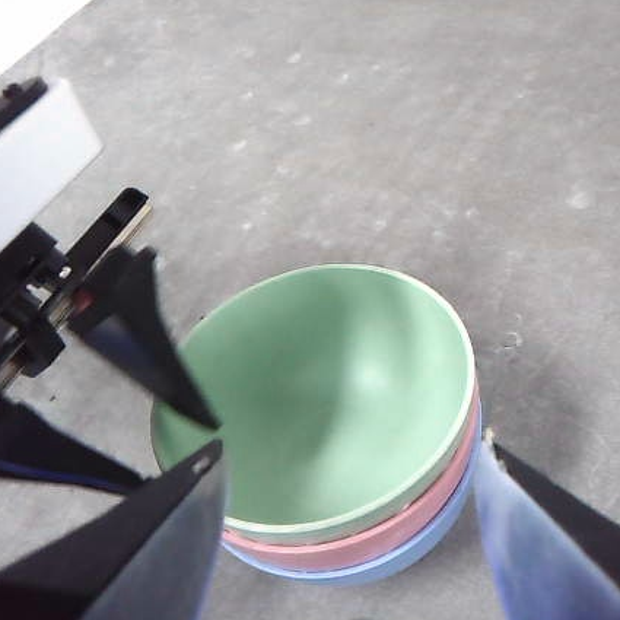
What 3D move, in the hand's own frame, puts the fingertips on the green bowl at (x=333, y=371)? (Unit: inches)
0.4 to the left, 2.9 down, 8.0 forward
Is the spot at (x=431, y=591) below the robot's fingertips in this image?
Yes
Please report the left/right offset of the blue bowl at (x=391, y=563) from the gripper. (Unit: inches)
0.6 to the right
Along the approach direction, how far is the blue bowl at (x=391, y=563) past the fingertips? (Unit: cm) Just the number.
9.8
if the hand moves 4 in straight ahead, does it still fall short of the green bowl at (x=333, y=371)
Yes
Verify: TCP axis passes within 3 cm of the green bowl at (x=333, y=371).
No
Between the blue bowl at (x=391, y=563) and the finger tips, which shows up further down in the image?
The blue bowl at (x=391, y=563)
